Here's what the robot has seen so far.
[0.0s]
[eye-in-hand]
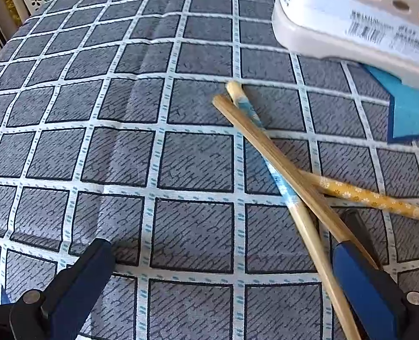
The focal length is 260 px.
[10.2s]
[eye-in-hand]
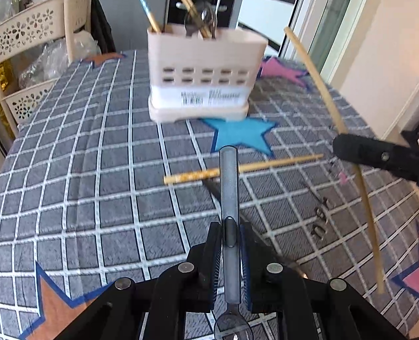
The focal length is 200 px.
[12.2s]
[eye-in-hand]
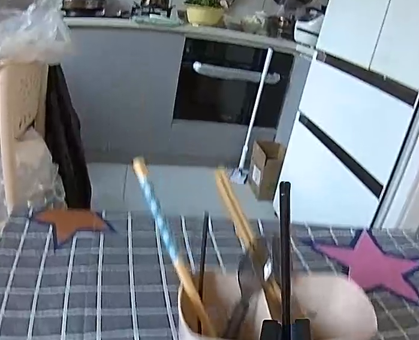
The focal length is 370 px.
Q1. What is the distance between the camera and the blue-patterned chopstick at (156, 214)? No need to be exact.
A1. 276 millimetres

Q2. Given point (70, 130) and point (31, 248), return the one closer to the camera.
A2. Point (31, 248)

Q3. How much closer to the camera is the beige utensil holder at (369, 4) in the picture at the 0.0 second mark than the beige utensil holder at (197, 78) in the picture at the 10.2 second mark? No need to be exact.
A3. 127 millimetres

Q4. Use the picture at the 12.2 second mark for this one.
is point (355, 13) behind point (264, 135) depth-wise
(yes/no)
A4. No

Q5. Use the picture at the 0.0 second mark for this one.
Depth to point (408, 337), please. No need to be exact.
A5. 44 millimetres

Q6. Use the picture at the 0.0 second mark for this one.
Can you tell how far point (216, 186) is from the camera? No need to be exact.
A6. 129 millimetres

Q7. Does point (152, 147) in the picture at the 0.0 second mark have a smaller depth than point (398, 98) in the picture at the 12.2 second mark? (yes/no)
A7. Yes

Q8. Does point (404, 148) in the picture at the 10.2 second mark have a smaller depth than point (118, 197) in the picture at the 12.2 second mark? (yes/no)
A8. Yes

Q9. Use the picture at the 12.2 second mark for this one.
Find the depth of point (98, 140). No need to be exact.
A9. 1989 millimetres

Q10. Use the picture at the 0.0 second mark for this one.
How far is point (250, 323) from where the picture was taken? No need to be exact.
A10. 101 millimetres

